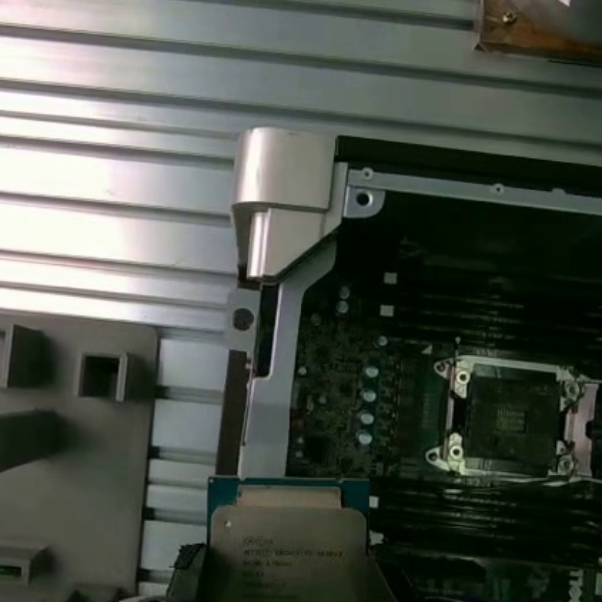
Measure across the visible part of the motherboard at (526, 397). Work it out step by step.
Real size ≈ 20.4 cm
Opposite edges: (485, 599), (550, 280)
Size in pixels = √((550 − 485)² + (599 − 280)²) = 326 px
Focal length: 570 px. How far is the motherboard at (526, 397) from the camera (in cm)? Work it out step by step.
Depth = focal length × real size / size in pixels = 570 × 20.4 / 326 = 35.7 cm
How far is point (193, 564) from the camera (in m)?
0.14
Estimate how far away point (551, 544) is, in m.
0.35
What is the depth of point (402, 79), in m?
0.39
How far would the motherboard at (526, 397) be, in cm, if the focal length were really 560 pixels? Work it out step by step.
Depth = focal length × real size / size in pixels = 560 × 20.4 / 326 = 35.0 cm
